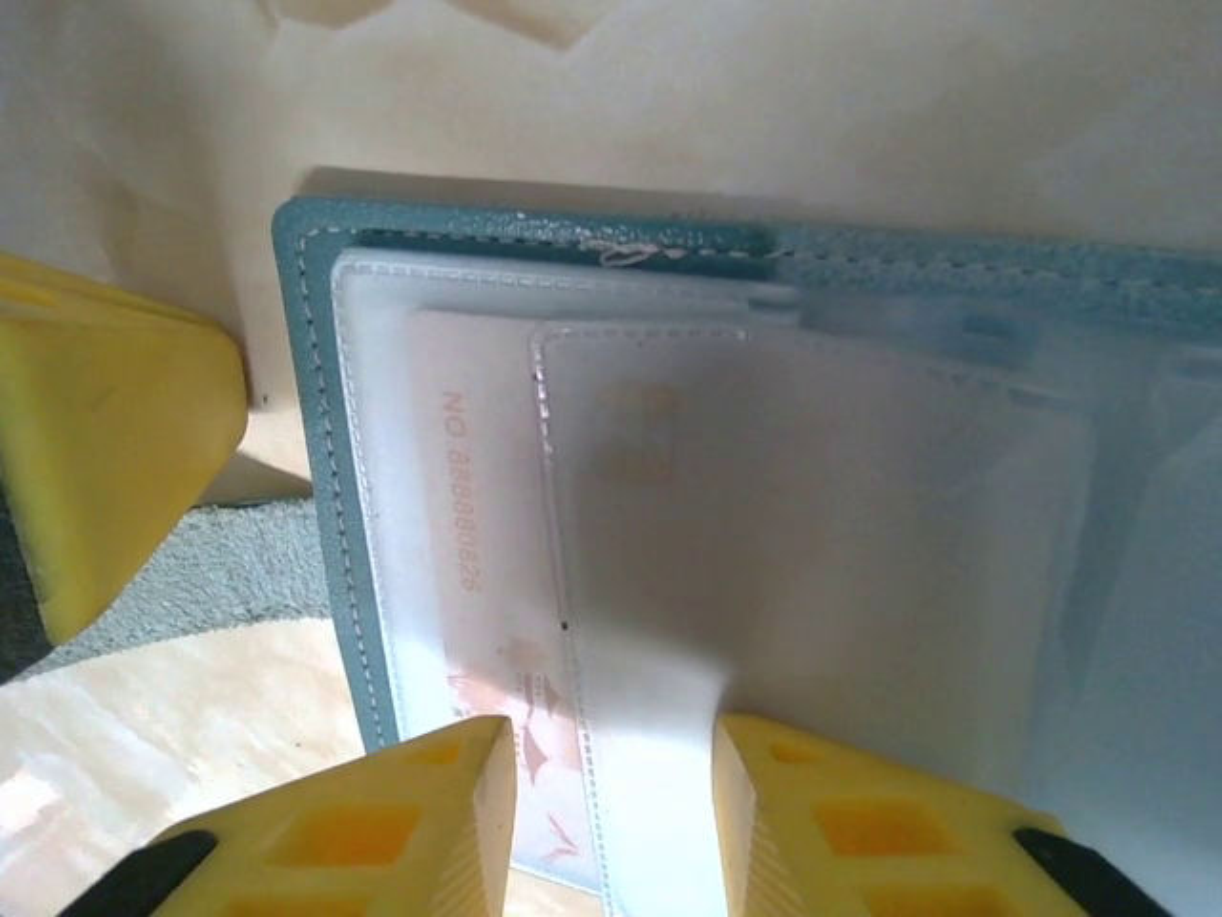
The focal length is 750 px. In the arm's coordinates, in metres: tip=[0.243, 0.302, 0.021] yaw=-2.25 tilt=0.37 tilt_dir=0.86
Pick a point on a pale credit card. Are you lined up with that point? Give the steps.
Pale credit card: pixel (466, 554)
Spot straight below the gripper: (635, 711)
Error right in the image ≈ -0.024 m
Error up in the image ≈ 0.020 m
Image right, in the arm's axes = (cos(yaw), sin(yaw)) = (cos(-2.25), sin(-2.25)) = (-0.628, -0.778)
Image up, in the arm's axes = (-sin(yaw), cos(yaw)) = (0.778, -0.628)
Move = error right × image right + error up × image up = -0.024 × (-0.628, -0.778) + 0.020 × (0.778, -0.628) = (0.031, 0.006) m
Goal = tip + move = (0.243, 0.302) + (0.031, 0.006) = (0.274, 0.308) m
Length of the move = √(0.031² + 0.006²) = 0.032 m
Lined up (within 0.02 m)? 0.032 ≥ 0.02, so no
